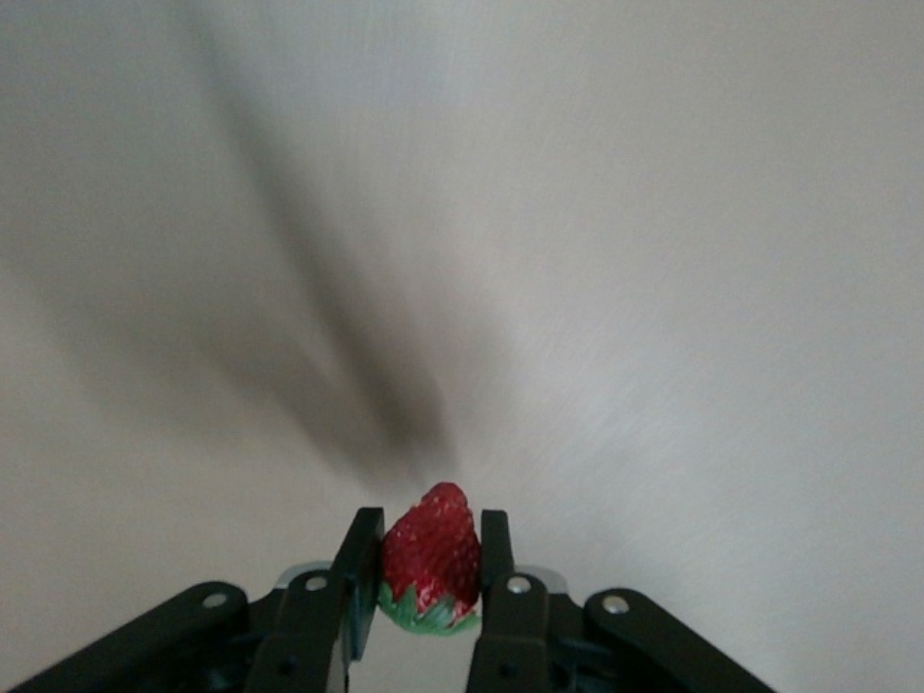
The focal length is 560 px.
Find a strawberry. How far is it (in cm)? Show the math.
Position in the image: (429, 560)
Edge pixels: (425, 632), (436, 485)
Apparent span = sqrt((436 - 425)^2 + (632 - 485)^2) = 147 px
Actual span: about 3.6 cm
Depth = focal length * actual span / apparent span = 560 * 3.6 / 147 = 13.7 cm
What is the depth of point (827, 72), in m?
0.165
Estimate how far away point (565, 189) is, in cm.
17.0
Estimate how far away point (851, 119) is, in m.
0.168
